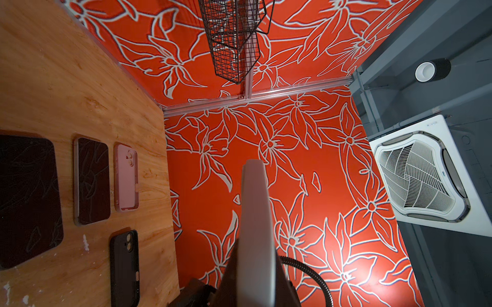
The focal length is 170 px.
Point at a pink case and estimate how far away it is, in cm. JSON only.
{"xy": [126, 178], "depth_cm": 42.5}
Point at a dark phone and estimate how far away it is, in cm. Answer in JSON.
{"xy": [91, 180], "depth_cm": 32.2}
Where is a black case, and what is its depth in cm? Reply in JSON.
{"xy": [124, 268], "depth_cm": 36.7}
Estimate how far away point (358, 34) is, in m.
0.621
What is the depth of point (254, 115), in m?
0.852
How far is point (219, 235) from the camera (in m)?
0.732
